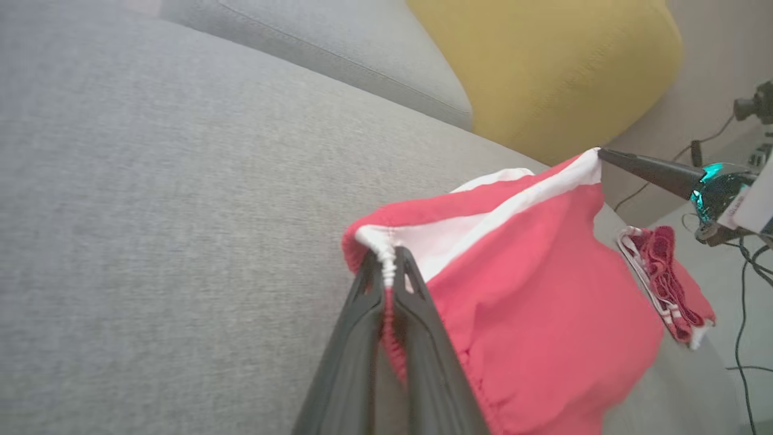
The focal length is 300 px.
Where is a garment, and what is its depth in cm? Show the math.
Location: (683, 307)
Opposite edges: (640, 228), (703, 337)
Size in the image = sqrt((703 - 640)**2 + (337 - 228)**2) = 126 px
Actual size ~ 16.8 cm
Depth = focal length * actual size / size in the image = 300 * 16.8 / 126 = 40.0 cm
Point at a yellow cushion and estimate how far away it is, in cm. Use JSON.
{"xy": [564, 64], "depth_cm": 54.3}
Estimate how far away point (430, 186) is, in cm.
24.5
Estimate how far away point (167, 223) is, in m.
0.123
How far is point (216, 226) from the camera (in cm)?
13.4
